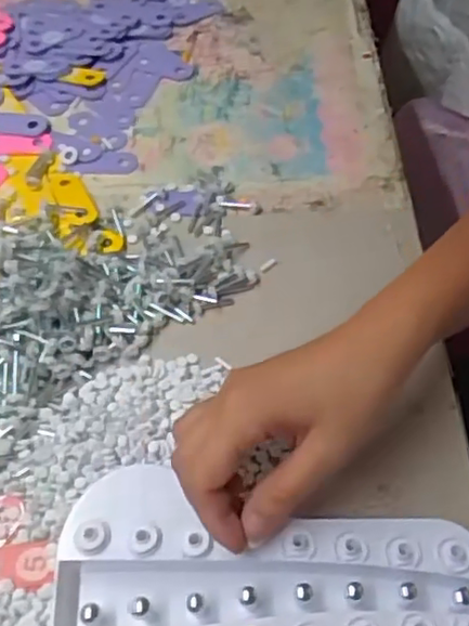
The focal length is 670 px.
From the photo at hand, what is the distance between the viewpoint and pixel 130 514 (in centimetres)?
37.3

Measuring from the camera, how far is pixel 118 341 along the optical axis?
1.496 ft

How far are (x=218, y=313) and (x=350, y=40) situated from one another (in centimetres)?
33.0

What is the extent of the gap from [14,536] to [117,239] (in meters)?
0.22

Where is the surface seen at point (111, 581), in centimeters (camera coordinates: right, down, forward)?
(-6.7, 14.6, 37.5)

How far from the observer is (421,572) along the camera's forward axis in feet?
1.15

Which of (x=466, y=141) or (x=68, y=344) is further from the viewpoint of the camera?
(x=466, y=141)

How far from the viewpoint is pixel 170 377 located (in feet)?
1.46

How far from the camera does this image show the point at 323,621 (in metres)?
0.34

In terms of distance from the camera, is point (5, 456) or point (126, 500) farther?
point (5, 456)

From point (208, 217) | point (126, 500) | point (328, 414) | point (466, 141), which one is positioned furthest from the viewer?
point (466, 141)

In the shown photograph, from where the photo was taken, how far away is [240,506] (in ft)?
1.18

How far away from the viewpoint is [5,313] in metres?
0.44

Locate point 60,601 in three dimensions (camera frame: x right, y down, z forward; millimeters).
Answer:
(-89, 148, 355)

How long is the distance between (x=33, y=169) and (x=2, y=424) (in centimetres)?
22.2

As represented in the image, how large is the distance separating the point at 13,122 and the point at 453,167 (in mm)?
512

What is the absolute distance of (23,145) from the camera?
0.56 meters

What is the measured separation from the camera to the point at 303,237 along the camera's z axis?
0.51 m

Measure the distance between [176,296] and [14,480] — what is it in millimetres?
155

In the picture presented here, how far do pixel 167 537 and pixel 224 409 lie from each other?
0.09 m

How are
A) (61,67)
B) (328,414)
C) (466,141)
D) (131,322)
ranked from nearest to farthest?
(328,414), (131,322), (61,67), (466,141)

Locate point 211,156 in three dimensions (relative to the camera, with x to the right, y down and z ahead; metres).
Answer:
(-0.019, -0.130, 0.553)

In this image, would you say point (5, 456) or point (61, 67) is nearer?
point (5, 456)
